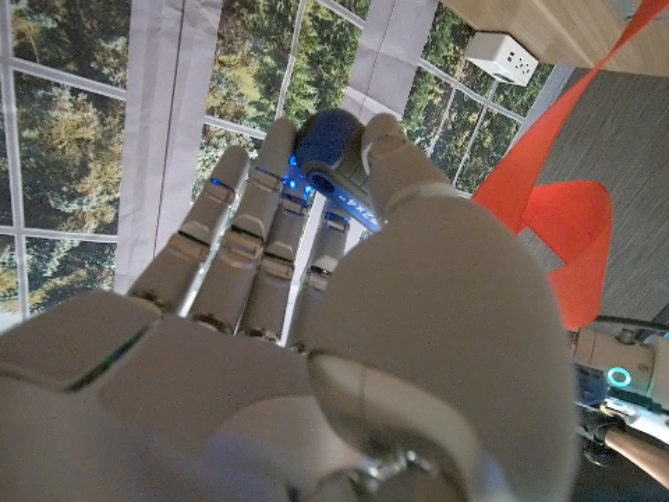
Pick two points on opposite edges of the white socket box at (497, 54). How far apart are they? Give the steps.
Real size ≈ 14.4 cm
Edge pixels: (473, 38), (530, 76)
Apparent size = √((530 − 473)² + (76 − 38)²) = 69 px
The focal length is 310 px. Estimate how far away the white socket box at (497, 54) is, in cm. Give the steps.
Depth = focal length × real size / apparent size = 310 × 14.4 / 69 = 64.7 cm
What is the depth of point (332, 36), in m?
0.499
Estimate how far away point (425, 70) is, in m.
0.615
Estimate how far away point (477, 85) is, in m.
0.697
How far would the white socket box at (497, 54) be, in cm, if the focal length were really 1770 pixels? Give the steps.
Depth = focal length × real size / apparent size = 1770 × 14.4 / 69 = 369.4 cm
